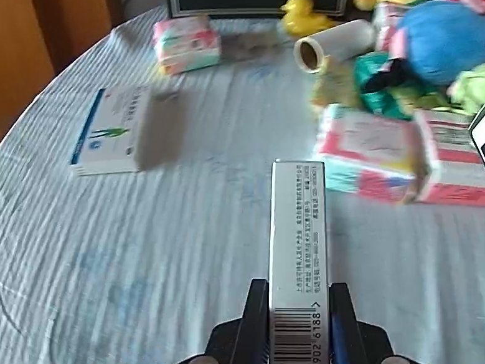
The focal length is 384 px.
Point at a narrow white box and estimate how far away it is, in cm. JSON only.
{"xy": [297, 246], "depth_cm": 11.4}
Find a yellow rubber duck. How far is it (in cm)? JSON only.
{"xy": [301, 15], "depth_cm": 49.8}
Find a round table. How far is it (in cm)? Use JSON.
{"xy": [59, 272], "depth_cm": 28.5}
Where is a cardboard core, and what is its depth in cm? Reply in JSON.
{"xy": [333, 46], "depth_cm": 43.8}
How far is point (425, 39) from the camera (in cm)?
33.7
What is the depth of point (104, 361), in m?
0.243
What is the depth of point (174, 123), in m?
0.402
